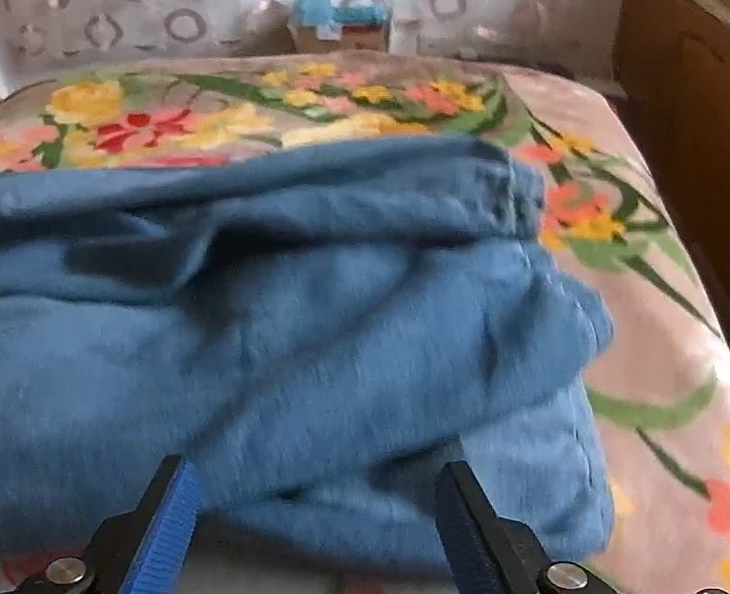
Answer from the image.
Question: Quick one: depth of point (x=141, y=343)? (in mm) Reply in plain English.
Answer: Along the camera's viewing axis, point (x=141, y=343) is 187mm out.

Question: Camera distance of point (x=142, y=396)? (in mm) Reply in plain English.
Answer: Along the camera's viewing axis, point (x=142, y=396) is 166mm out.

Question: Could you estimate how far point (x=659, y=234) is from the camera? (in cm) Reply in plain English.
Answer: Relative to the camera, point (x=659, y=234) sits at a depth of 72.8cm.

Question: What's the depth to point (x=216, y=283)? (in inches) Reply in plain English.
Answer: Point (x=216, y=283) lies at roughly 8.4in from the camera.

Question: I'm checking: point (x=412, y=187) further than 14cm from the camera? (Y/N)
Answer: Y.

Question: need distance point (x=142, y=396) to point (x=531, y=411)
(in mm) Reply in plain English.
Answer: As the crow flies, point (x=142, y=396) to point (x=531, y=411) is 136mm.

